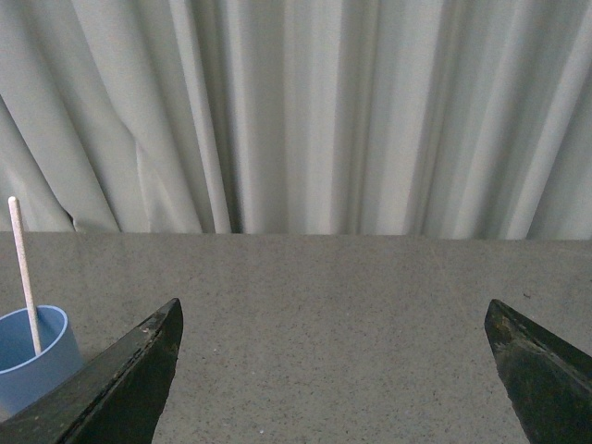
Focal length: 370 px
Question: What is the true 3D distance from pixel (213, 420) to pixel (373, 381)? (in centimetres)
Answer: 17.4 centimetres

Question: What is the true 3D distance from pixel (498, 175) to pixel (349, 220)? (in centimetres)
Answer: 27.2 centimetres

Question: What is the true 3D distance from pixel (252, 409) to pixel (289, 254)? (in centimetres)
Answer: 28.4 centimetres

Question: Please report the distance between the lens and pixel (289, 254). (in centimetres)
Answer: 62.1 centimetres

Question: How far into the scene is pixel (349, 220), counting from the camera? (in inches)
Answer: 27.8 inches

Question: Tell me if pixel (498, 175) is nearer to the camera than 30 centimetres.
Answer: No

